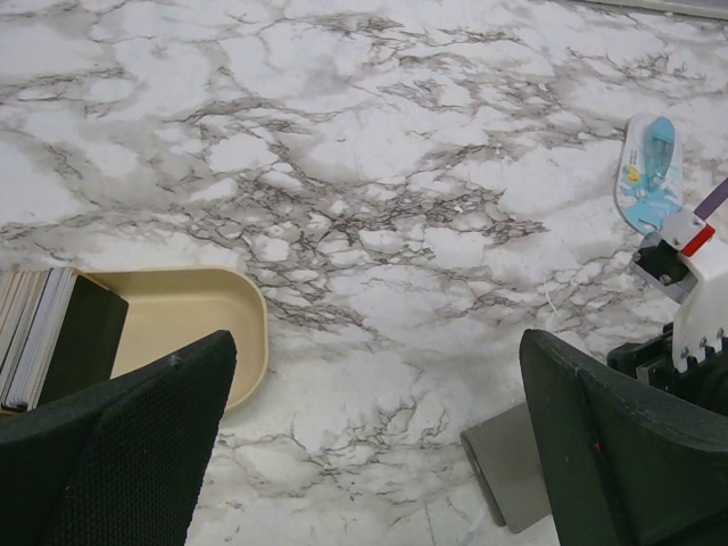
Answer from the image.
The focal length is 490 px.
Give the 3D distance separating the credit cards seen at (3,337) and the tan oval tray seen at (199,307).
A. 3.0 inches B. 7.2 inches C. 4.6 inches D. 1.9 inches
C. 4.6 inches
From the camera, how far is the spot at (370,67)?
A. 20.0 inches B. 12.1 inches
A. 20.0 inches
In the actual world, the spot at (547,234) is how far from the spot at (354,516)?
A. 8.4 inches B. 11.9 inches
B. 11.9 inches
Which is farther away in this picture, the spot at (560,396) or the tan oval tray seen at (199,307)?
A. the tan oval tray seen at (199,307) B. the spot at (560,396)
A. the tan oval tray seen at (199,307)
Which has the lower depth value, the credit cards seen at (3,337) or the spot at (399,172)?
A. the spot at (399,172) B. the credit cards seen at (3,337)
B. the credit cards seen at (3,337)
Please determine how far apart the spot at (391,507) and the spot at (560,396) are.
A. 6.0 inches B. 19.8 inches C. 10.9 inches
C. 10.9 inches
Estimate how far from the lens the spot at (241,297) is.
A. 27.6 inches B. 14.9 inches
B. 14.9 inches
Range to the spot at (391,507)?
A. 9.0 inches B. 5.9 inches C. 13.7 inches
C. 13.7 inches
